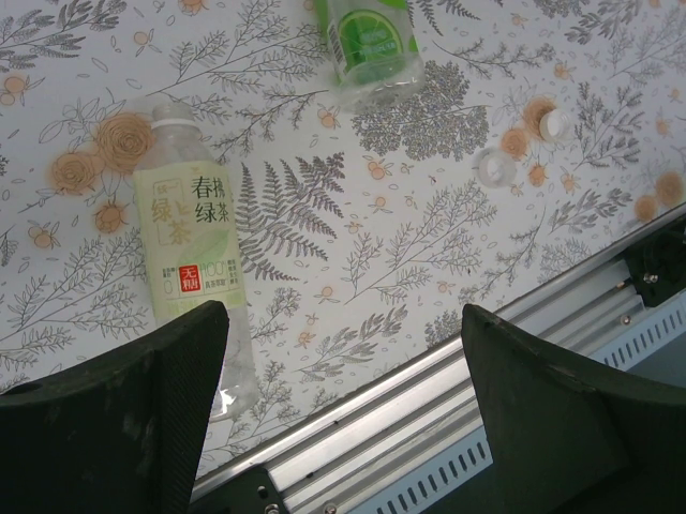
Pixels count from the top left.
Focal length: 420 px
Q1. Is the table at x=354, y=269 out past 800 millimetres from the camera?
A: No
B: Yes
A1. A

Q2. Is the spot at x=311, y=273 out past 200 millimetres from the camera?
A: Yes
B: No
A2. A

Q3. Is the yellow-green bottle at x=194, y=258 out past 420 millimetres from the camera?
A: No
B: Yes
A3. A

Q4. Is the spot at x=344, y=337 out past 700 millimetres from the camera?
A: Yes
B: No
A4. B

